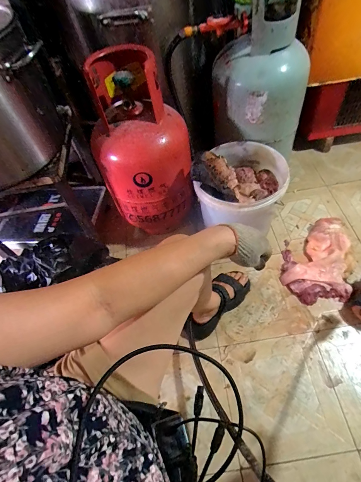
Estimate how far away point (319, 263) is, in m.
0.941
